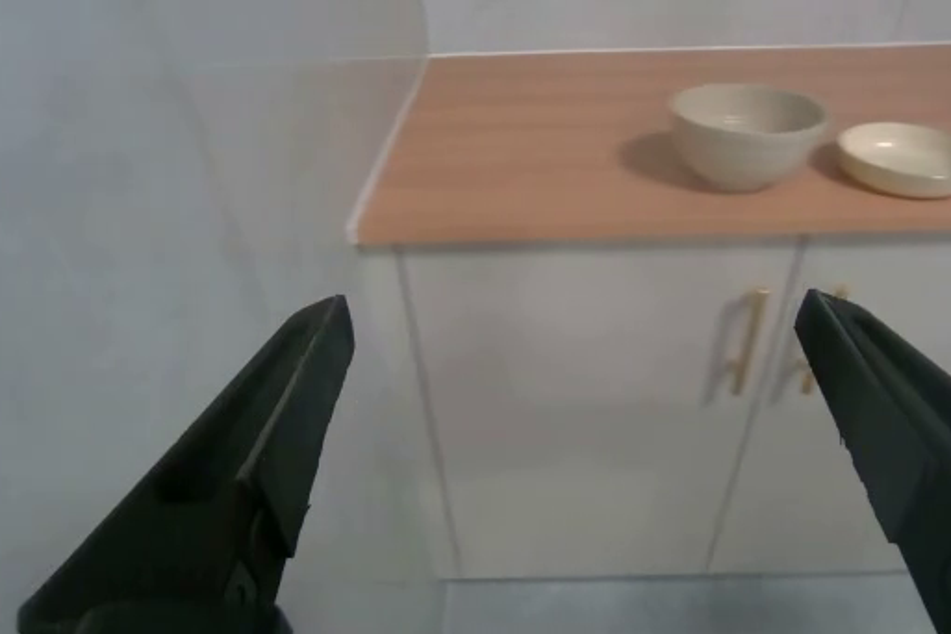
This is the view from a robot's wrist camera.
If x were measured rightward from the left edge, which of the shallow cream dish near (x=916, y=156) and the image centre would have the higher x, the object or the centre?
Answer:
the object
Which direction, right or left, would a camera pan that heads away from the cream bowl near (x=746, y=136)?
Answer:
left
